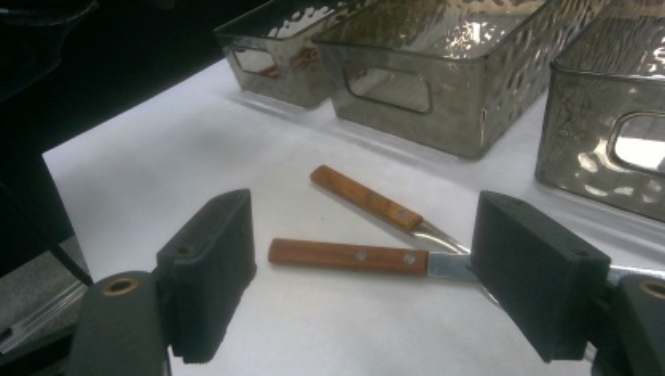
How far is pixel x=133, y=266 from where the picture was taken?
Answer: 25.6 cm
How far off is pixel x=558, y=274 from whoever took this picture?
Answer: 6.8 cm
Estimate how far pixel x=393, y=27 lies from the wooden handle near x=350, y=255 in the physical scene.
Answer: 26.7 cm
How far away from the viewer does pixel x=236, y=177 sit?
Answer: 30.8 cm
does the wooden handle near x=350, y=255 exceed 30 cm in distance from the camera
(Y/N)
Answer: N
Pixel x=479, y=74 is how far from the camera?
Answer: 20.1 cm
